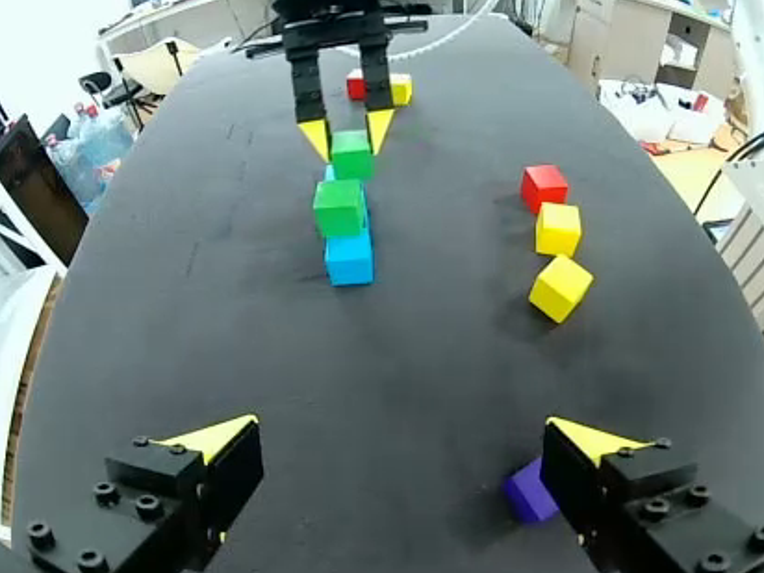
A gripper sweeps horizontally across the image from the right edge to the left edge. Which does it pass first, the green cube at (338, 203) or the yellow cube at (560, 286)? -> The yellow cube
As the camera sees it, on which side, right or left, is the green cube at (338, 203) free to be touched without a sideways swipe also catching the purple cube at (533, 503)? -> Left
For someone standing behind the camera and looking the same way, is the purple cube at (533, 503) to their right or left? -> Right
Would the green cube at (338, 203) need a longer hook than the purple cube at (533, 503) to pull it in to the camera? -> Yes
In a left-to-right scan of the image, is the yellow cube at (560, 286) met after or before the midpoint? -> After
